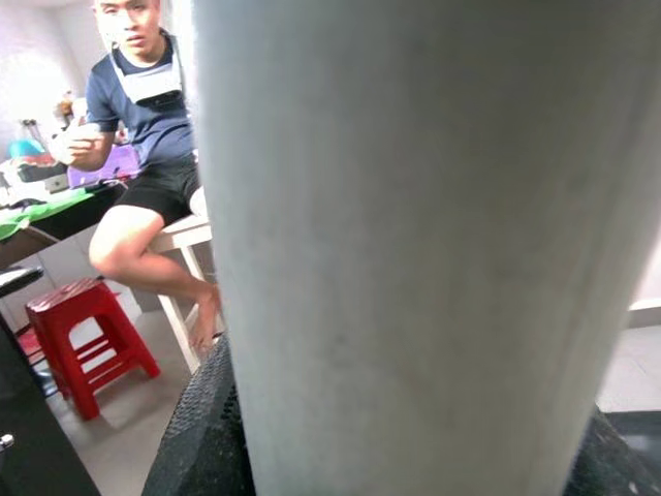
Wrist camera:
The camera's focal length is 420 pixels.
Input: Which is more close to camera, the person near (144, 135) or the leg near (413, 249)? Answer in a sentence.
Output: Looking at the person near (144, 135) and the leg near (413, 249), what sits nearer the lens is the leg.
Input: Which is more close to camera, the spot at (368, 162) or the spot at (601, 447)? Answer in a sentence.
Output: Looking at the spot at (368, 162) and the spot at (601, 447), what sits nearer the lens is the spot at (368, 162).
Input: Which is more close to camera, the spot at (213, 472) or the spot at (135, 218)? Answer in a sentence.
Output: Looking at the spot at (213, 472) and the spot at (135, 218), what sits nearer the lens is the spot at (213, 472).
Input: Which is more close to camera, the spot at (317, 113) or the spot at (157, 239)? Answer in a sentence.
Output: Looking at the spot at (317, 113) and the spot at (157, 239), what sits nearer the lens is the spot at (317, 113).
